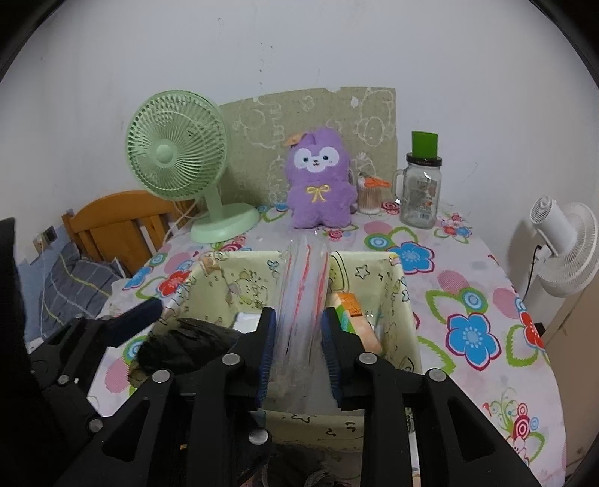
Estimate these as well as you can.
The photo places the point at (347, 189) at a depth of 43 cm.
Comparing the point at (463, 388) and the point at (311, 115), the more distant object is the point at (311, 115).
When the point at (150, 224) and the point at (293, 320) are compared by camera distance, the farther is the point at (150, 224).
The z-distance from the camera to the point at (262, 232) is 47 cm.
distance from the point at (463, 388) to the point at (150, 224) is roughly 87 cm
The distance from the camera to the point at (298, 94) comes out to 43 cm.
